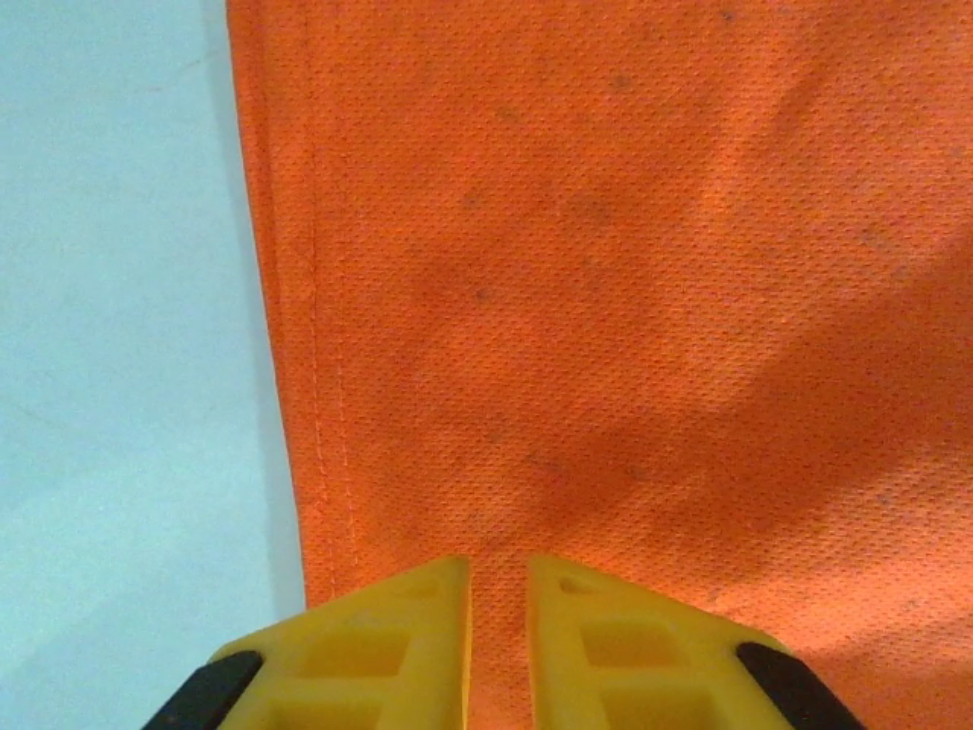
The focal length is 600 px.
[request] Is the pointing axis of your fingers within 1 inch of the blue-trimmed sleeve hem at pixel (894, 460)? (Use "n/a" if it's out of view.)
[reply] n/a
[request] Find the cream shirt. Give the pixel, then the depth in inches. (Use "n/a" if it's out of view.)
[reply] n/a
